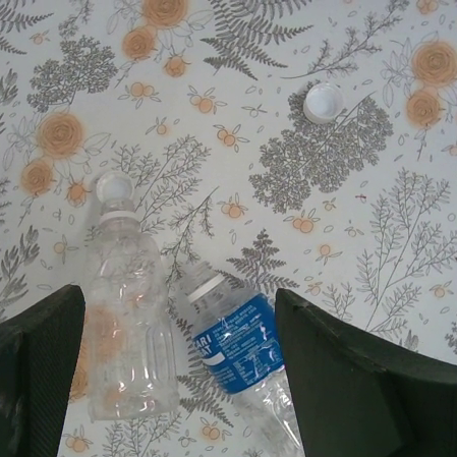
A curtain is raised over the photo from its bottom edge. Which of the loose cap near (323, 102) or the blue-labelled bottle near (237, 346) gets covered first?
the blue-labelled bottle
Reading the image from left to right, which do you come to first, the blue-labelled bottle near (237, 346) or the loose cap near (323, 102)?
the blue-labelled bottle
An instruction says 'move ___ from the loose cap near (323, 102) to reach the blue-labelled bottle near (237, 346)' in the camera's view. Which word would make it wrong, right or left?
right
